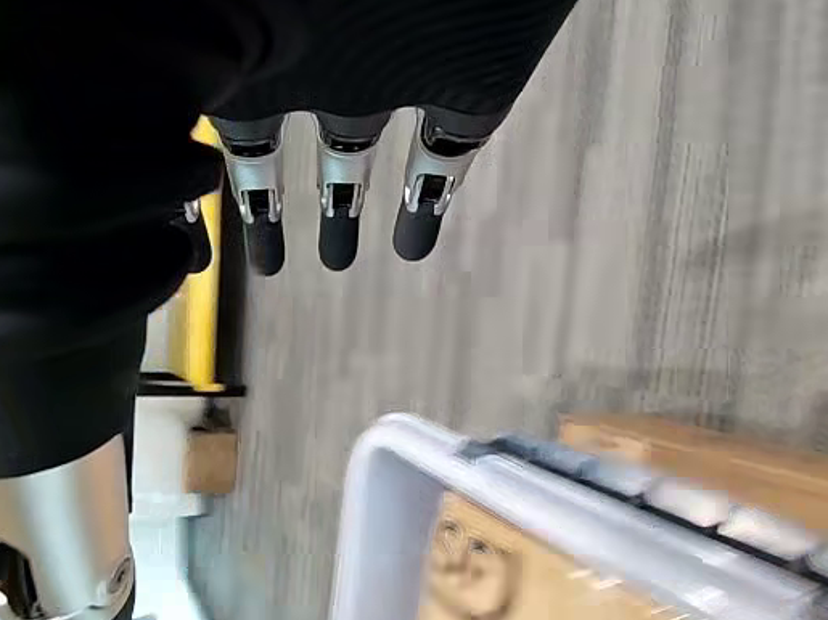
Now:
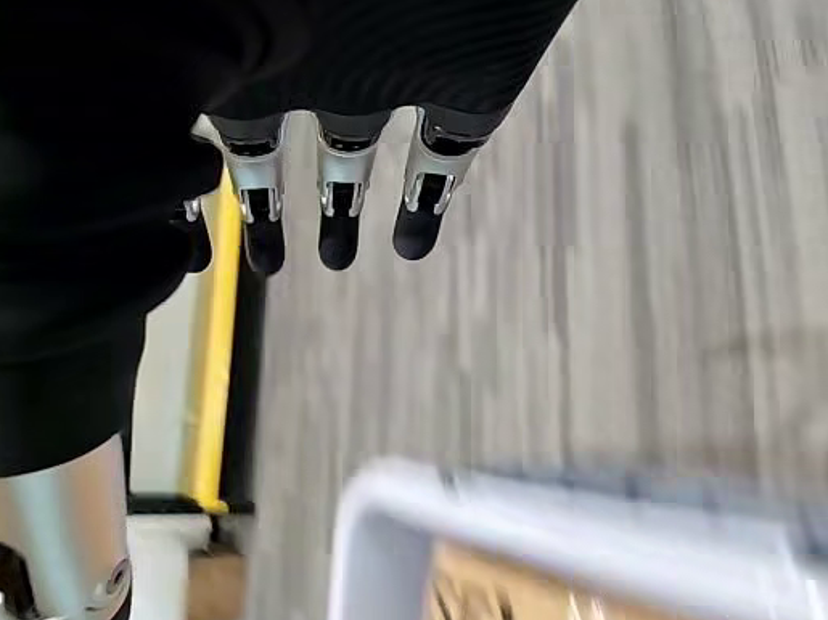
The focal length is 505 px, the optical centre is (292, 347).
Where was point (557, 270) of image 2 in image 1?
[577, 171]
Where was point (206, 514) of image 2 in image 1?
[202, 397]
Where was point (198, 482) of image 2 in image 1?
[193, 368]
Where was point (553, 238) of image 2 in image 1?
[579, 133]
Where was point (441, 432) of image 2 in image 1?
[435, 334]
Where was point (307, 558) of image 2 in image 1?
[299, 439]
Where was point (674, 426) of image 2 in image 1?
[673, 348]
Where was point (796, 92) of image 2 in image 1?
out of view
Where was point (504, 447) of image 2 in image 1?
[497, 353]
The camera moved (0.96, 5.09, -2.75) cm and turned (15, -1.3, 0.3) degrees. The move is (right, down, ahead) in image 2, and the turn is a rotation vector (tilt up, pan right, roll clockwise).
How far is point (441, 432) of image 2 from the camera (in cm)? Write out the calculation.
Match in image 1: (435, 334)
Lens distortion: small
Corrected for the turn = (435, 334) rotated by (-15, 1.3, -0.3) degrees = (452, 468)
Shift in y = 468 - 432 = 36 px
Pixels from centre = 468 - 347 = 121 px
Depth = (focal length * move down - pixels from centre * move ahead) / shift = (505 * 5.09 - 121 * (-2.75)) / 36 = (2570.45 - (-332.75)) / 36 = 2903.2 / 36 = 80.6 cm
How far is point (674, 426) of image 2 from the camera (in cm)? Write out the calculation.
Match in image 1: (673, 348)
Lens distortion: small
Corrected for the turn = (673, 348) rotated by (-15, 1.3, -0.3) degrees = (706, 482)
Shift in y = 482 - 426 = 56 px
Pixels from centre = 482 - 347 = 135 px
Depth = (focal length * move down - pixels from centre * move ahead) / shift = (505 * 5.09 - 135 * (-2.75)) / 56 = (2570.45 - (-371.25)) / 56 = 2941.7 / 56 = 52.5 cm
